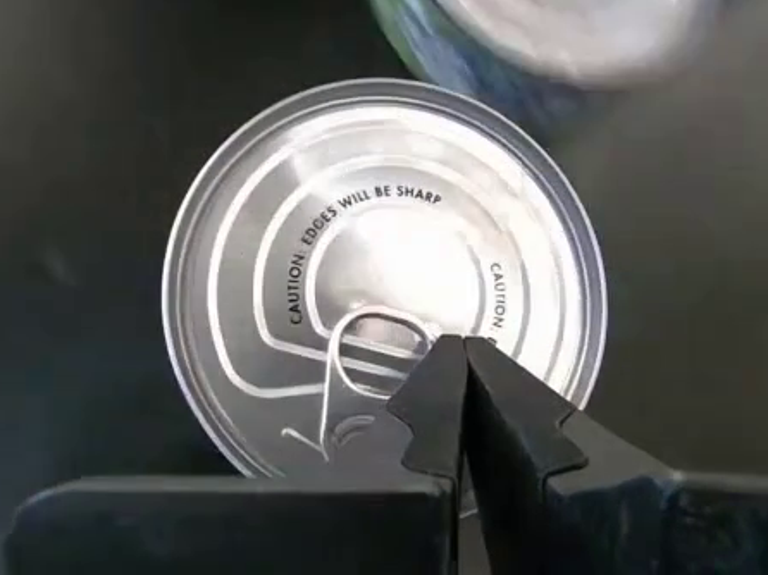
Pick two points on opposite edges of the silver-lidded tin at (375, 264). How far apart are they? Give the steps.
Real span ~ 8.9 cm
Opposite edges: (165, 319), (582, 212)
Span in the image = sqrt((582 - 165)**2 + (319 - 212)**2) = 431 px
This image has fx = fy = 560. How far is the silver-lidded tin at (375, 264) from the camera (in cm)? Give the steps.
Distance from the camera = focal length * real span / span in the image = 560 * 8.9 / 431 = 11.6 cm
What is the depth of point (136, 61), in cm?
12.3
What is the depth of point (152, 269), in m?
0.114
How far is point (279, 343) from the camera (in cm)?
10.9
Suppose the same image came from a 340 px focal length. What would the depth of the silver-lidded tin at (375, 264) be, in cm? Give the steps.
Distance from the camera = focal length * real span / span in the image = 340 * 8.9 / 431 = 7.0 cm
